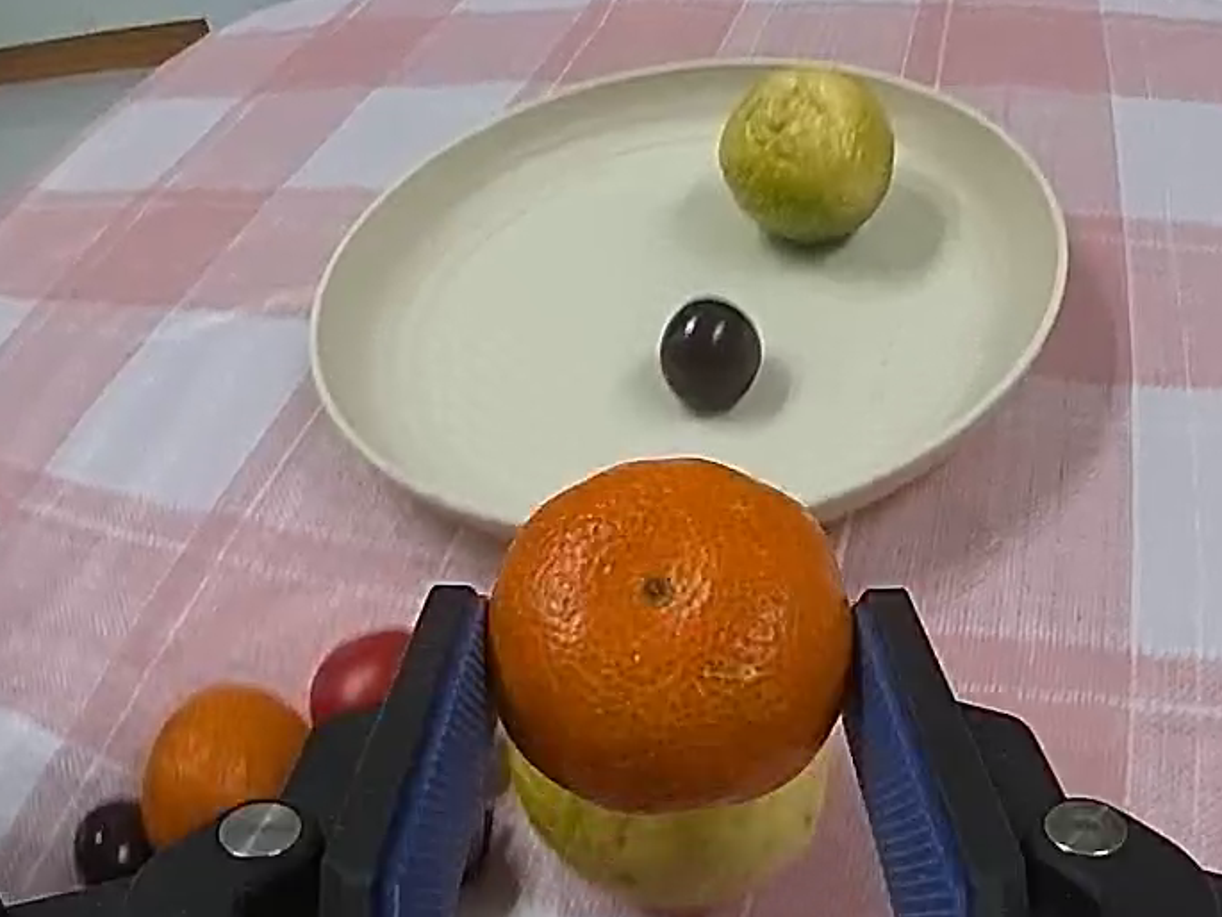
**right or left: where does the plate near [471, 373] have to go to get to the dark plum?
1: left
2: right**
1: left

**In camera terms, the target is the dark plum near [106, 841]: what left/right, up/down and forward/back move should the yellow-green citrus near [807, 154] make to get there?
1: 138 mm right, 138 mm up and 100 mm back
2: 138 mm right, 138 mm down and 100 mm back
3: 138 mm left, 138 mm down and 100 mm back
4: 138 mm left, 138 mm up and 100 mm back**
3: 138 mm left, 138 mm down and 100 mm back

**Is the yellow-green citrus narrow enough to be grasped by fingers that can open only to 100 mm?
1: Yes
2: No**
1: Yes

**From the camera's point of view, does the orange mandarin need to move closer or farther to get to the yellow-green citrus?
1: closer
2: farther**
2: farther

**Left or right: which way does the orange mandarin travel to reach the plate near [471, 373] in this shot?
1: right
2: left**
2: left

